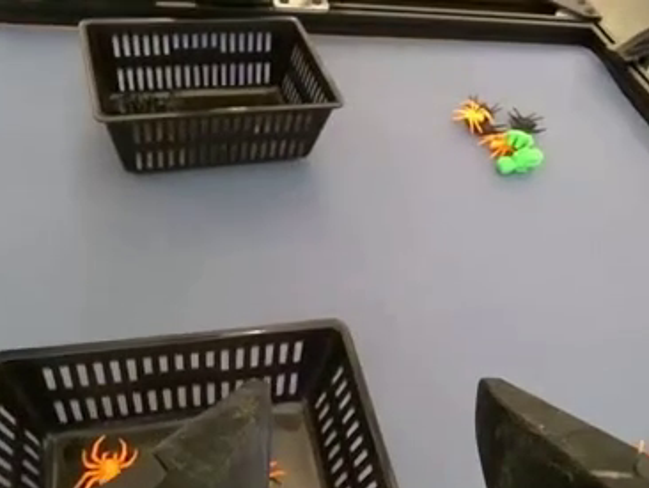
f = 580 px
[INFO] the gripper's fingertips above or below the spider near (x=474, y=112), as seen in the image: below
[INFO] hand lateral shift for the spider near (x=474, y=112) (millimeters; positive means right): 117
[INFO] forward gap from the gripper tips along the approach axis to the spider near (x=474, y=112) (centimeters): 40.9
